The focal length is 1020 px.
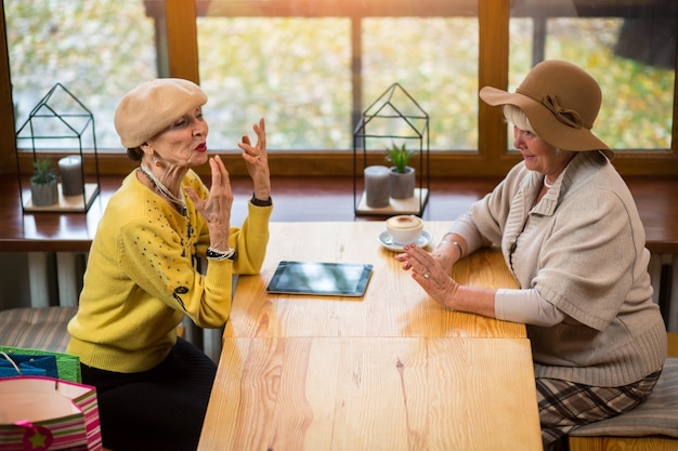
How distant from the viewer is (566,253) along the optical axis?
237 centimetres

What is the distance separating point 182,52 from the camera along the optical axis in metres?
3.69

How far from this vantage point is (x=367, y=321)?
2.35 metres

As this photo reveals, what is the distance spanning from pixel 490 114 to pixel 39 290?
1706 millimetres

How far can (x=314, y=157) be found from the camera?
3.79 m

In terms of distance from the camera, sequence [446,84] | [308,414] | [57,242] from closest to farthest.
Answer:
[308,414], [57,242], [446,84]

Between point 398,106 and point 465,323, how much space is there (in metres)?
1.52

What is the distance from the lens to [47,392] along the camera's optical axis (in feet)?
6.11

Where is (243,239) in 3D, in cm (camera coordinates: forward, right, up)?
(264, -25, -4)

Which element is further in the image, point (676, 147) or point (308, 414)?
point (676, 147)

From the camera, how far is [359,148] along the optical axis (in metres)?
3.80

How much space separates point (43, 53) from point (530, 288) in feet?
7.07

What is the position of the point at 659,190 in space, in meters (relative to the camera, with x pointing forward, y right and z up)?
(3.55, 1.12, 0.12)

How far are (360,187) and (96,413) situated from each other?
77.2 inches

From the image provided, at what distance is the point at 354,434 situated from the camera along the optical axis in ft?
6.41

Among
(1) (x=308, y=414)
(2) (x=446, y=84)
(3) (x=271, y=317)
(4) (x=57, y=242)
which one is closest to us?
(1) (x=308, y=414)

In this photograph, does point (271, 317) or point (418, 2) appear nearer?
point (271, 317)

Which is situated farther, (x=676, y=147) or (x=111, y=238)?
(x=676, y=147)

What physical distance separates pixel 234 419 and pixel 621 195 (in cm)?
105

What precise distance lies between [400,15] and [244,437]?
83.2 inches

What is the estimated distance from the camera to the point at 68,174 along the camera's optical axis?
3400 millimetres

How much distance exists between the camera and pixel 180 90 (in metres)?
2.45

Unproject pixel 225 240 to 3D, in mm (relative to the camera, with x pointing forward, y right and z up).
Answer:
(2453, -273, -37)
